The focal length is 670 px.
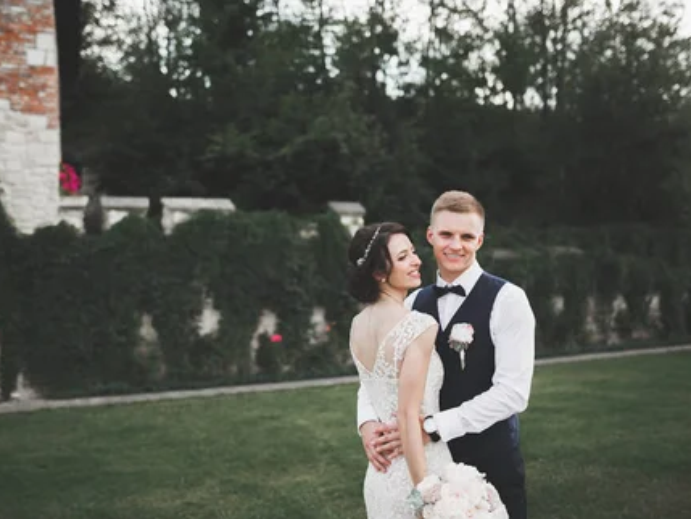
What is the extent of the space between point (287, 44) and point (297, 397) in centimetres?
1294

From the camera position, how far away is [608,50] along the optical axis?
69.3 ft

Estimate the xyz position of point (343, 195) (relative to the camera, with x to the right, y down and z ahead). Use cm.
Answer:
(-4, -169, 1791)

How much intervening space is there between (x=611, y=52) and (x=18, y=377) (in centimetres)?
1871

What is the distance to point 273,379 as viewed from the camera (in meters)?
13.0

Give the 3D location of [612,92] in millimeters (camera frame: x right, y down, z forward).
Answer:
(7921, -4935, 20031)

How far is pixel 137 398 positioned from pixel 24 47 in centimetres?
648

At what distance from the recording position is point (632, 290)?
58.1 ft

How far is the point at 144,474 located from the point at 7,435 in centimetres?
308

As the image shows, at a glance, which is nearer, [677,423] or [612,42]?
[677,423]

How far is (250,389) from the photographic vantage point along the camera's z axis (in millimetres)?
11871

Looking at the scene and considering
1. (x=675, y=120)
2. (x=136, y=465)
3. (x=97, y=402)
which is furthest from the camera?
(x=675, y=120)

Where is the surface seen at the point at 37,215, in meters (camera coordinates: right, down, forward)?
(-5.48, -0.79, 12.02)

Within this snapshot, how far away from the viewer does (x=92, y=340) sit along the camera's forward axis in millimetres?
11990

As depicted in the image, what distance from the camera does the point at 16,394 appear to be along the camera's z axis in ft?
37.7

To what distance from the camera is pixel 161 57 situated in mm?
22326

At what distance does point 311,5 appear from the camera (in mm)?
22664

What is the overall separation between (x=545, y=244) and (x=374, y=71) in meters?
7.68

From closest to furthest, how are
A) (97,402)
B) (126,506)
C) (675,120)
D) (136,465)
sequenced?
(126,506) → (136,465) → (97,402) → (675,120)

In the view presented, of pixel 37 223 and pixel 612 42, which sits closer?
pixel 37 223

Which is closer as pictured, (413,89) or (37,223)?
(37,223)

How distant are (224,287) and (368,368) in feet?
33.7

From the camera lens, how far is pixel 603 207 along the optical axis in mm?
21194
